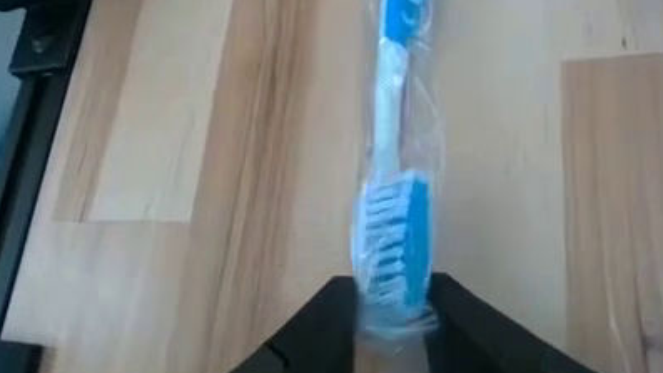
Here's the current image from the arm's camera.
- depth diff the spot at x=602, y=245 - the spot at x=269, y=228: -25 mm
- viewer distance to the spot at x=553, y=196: 106 mm
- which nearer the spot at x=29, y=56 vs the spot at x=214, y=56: The spot at x=214, y=56
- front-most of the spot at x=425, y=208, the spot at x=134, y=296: The spot at x=425, y=208
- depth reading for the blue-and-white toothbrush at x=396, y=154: 113 mm
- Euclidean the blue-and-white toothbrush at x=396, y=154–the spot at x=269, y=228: 34 mm
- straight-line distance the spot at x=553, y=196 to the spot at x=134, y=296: 99 mm
